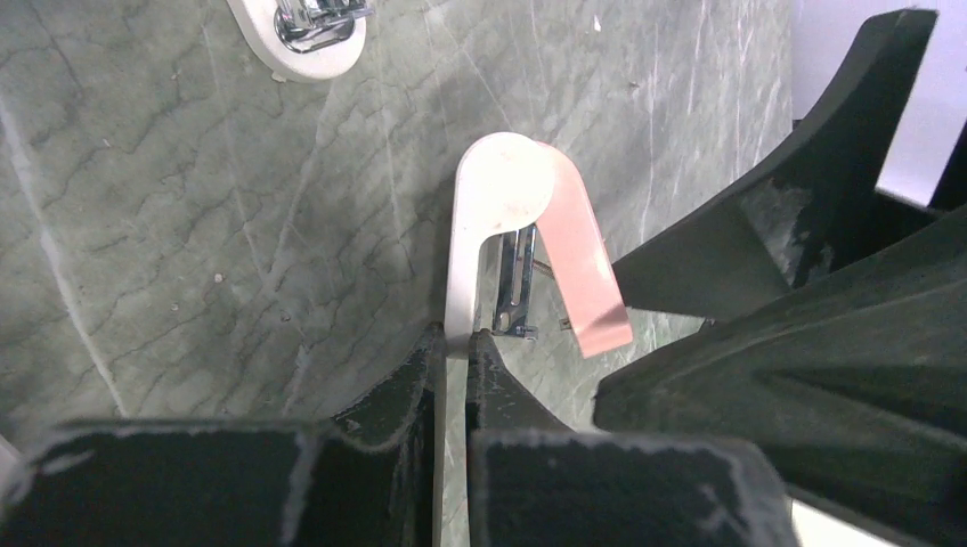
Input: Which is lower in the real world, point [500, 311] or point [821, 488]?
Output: point [500, 311]
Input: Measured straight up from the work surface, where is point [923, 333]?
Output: approx. 11.4 cm
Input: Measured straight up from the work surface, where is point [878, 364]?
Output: approx. 10.9 cm
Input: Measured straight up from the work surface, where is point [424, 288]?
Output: approx. 0.0 cm
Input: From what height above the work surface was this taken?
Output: approx. 11.6 cm
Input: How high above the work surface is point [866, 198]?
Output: approx. 9.4 cm
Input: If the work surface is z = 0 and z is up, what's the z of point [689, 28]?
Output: approx. 0.0 cm
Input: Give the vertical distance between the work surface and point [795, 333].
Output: approx. 9.7 cm
